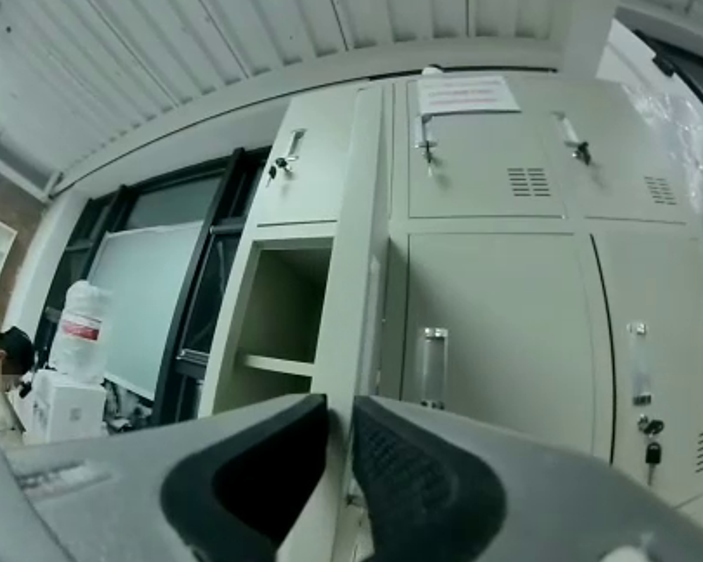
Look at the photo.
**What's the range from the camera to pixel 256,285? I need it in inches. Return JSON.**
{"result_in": 19.5}

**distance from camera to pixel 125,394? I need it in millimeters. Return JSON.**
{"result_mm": 1564}

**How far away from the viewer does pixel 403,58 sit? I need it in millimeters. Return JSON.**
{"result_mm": 1234}

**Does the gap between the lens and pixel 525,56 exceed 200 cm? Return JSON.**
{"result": false}

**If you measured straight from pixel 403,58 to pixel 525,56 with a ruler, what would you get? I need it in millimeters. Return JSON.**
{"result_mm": 726}

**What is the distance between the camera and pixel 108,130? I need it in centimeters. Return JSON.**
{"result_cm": 183.6}

